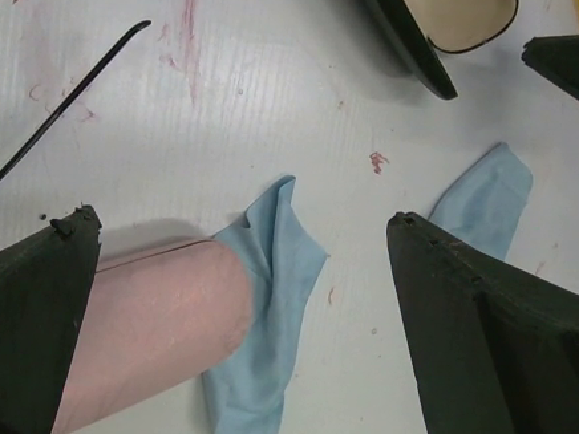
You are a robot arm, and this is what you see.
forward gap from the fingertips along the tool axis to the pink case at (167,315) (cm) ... 1.4
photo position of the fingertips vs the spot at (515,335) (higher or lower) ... higher
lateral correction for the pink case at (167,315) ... left
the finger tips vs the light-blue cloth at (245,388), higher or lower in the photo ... higher
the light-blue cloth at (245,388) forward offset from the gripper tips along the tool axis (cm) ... 0.8
